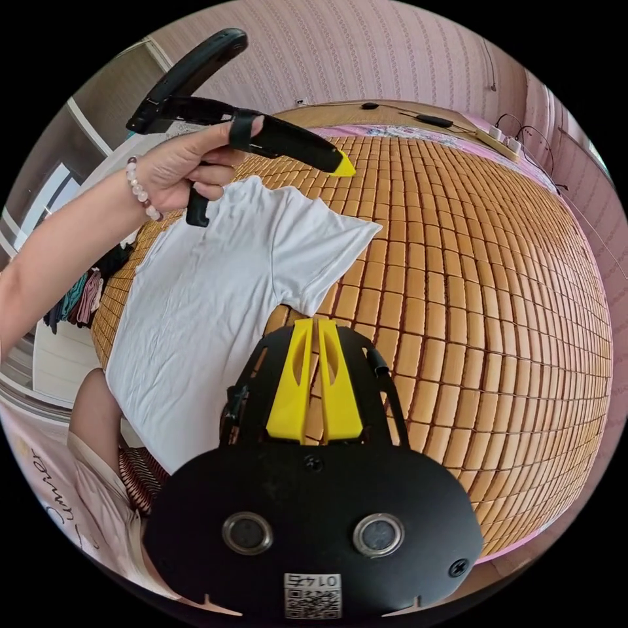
Estimate how far the point at column 292, row 388 lies from the white short sleeve shirt seen at column 216, row 294 in the physical scene. Roughly is fine.
About 0.24 meters.

The point at column 420, row 340: more than 0.37 meters from the lens or not?
No.

Estimate how far from the lens the white short sleeve shirt seen at column 216, row 294 is. Roughly is fine.
About 0.25 meters.

In terms of distance to the camera, which is greater: the point at column 347, row 197 or the point at column 317, row 420?
The point at column 347, row 197.

Distance to the point at column 409, row 210 exceeds distance to the point at column 403, row 362 by how much? Roughly is fine.
About 0.06 meters.

Need depth of the point at column 292, row 388 from the camera. Roughly is fine.
About 0.07 meters.

